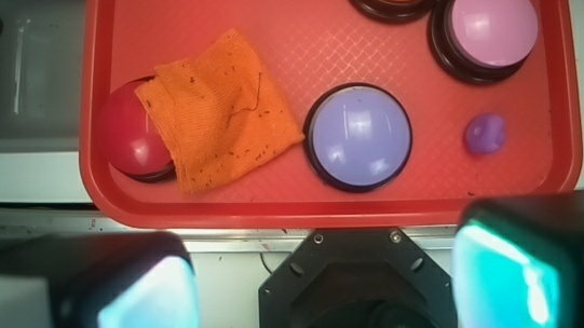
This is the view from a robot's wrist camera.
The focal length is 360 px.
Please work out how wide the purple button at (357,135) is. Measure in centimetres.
7.9

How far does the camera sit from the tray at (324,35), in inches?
11.7

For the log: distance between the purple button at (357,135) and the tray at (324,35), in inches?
3.7

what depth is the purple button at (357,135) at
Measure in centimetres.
26.0

